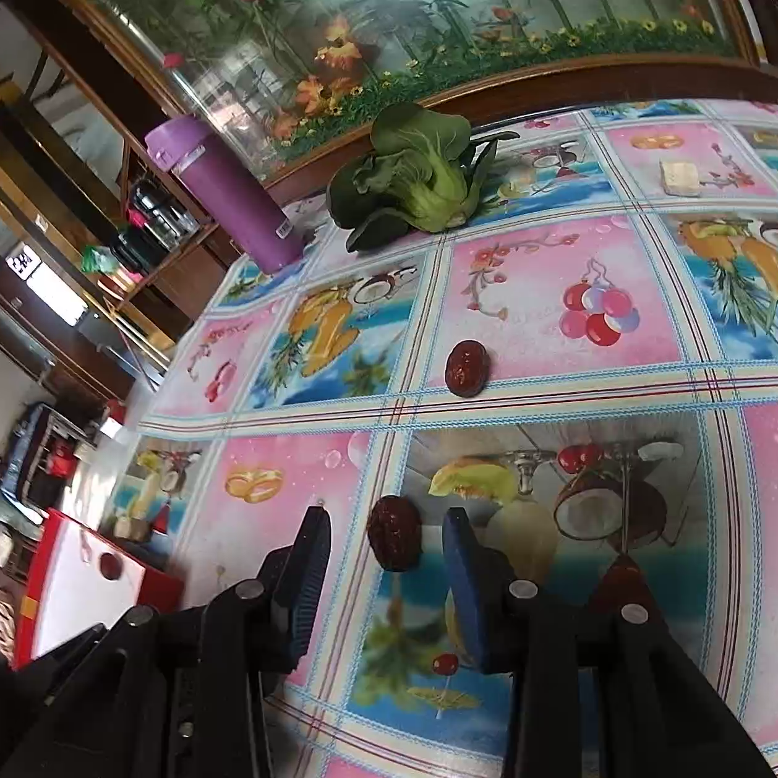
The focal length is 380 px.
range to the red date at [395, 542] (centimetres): 13.7
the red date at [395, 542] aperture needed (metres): 0.021
